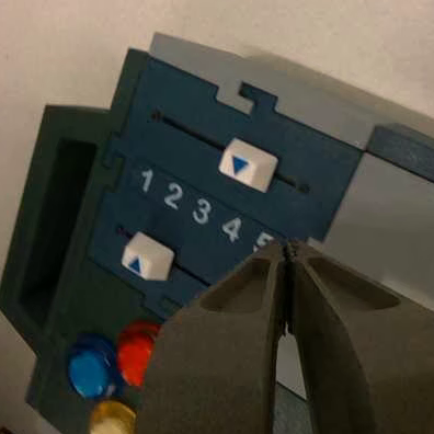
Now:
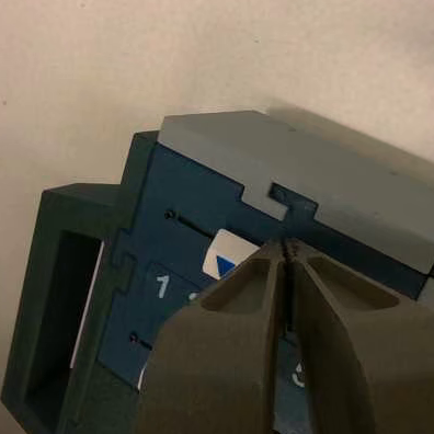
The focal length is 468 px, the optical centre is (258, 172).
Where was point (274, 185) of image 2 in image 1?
[243, 85]
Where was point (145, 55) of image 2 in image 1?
[139, 10]
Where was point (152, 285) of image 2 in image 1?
[138, 180]
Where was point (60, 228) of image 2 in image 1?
[59, 135]
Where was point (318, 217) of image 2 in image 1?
[278, 108]
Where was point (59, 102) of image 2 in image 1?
[59, 54]
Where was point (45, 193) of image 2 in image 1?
[47, 109]
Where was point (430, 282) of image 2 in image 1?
[365, 156]
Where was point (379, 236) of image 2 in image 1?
[326, 120]
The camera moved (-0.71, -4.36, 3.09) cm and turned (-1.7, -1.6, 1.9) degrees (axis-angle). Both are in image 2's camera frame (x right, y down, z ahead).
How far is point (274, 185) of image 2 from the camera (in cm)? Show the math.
Same point in image 1: (243, 85)
Lens distortion: small
With the camera's turn undone = (243, 85) rotated by (1.7, 1.6, -1.9) degrees = (253, 71)
Disparity in y = 71 − 185 = -114 px
Pixels from centre = 71 − 172 = -101 px
Depth = (focal length × move down − pixels from centre × move ahead) ÷ disparity = (468 × (-4.36) − (-101) × 3.09) ÷ (-114) = (-2040.48 − (-312.09)) ÷ (-114) = -1728.39 ÷ (-114) = 15.2 cm
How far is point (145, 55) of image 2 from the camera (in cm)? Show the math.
Same point in image 1: (139, 10)
Lens distortion: small
With the camera's turn undone = (139, 10) rotated by (1.7, 1.6, -1.9) degrees = (146, -1)
Disparity in y = -1 − 55 = -56 px
Pixels from centre = -1 − 172 = -173 px
Depth = (focal length × move down − pixels from centre × move ahead) ÷ disparity = (468 × (-4.36) − (-173) × 3.09) ÷ (-56) = (-2040.48 − (-534.57)) ÷ (-56) = -1505.91 ÷ (-56) = 26.9 cm
